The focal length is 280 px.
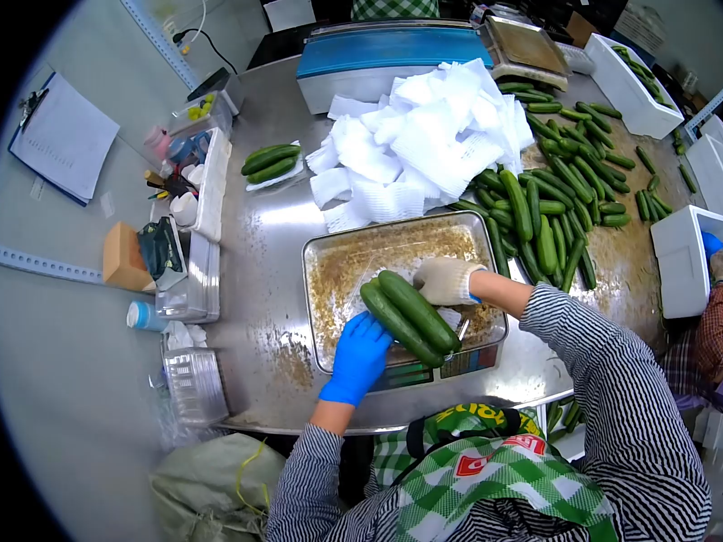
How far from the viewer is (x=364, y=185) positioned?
1.764 feet

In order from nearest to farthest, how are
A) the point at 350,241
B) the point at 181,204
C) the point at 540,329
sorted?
the point at 540,329, the point at 350,241, the point at 181,204

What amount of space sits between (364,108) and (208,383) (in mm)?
783

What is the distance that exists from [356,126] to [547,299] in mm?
568

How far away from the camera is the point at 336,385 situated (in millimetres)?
387

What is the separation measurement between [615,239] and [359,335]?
2.370 feet

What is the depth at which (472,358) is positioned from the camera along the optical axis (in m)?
0.461

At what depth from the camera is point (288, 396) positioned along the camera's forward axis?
1.820ft

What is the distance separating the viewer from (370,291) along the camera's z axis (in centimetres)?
40.4

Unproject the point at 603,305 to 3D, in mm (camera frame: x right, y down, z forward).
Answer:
(595, 87, 486)

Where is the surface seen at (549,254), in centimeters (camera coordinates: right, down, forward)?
(38.5, -3.6, 47.7)

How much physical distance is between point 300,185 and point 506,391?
69.4cm

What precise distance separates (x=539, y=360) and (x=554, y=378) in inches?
2.67

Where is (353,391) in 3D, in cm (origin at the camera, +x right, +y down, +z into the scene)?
(-1.5, 17.6, 37.9)

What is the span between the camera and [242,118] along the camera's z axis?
809 millimetres

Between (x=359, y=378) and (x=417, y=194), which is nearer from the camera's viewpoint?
(x=359, y=378)

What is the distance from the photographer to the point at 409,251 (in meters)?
0.475

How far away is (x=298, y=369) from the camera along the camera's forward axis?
0.566 meters

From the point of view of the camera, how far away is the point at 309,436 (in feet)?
1.131

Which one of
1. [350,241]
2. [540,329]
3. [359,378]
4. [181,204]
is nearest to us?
[540,329]

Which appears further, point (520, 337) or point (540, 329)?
point (520, 337)

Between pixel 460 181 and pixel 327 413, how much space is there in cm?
46.3

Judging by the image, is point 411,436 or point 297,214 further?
point 297,214
